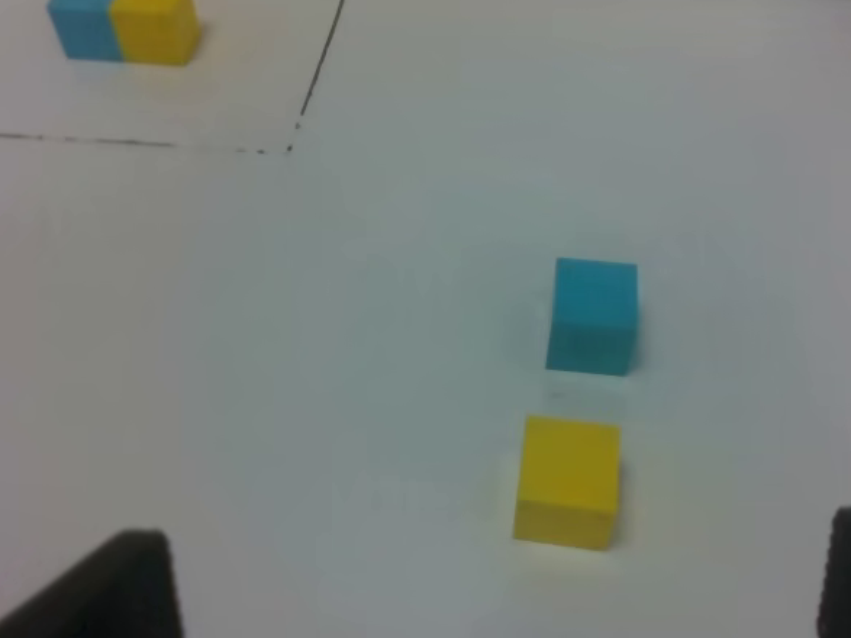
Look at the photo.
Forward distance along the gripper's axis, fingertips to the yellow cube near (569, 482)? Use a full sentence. For the fingertips to be even with the yellow cube near (569, 482), the arm must advance 203 millimetres.
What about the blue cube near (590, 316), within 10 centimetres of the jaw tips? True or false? false
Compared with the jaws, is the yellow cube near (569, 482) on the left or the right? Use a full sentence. Aligning the TCP with the yellow cube near (569, 482) requires a shift to the right.
